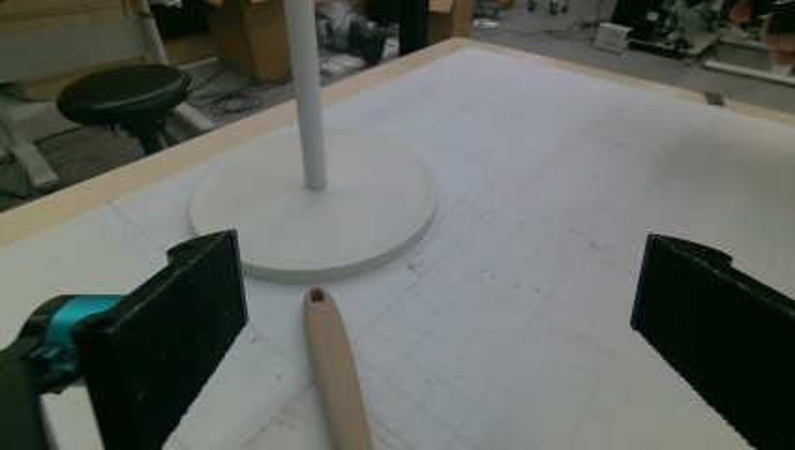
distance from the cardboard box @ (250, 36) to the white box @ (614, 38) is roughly 2290 millimeters
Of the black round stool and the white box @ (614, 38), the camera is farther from the white box.
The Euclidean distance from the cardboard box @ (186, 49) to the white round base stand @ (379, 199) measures 2647 millimeters.
